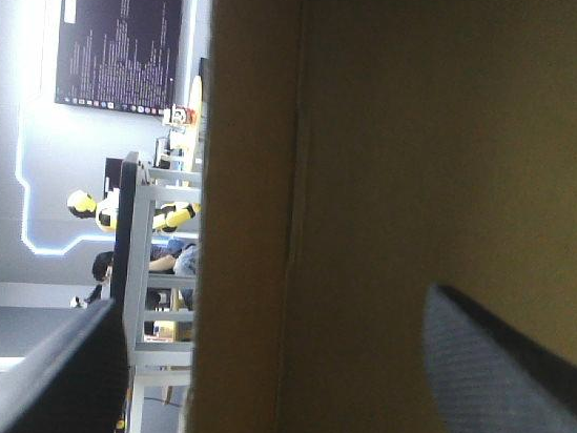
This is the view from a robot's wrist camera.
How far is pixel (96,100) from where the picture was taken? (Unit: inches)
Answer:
205 inches.
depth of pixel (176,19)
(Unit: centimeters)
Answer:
525 centimeters.
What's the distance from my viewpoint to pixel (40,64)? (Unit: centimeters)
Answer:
500 centimeters.
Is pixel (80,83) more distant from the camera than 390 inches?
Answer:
No.
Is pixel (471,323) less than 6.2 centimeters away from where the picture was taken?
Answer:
No.
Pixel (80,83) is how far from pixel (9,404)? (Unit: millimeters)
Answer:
5632 millimeters.
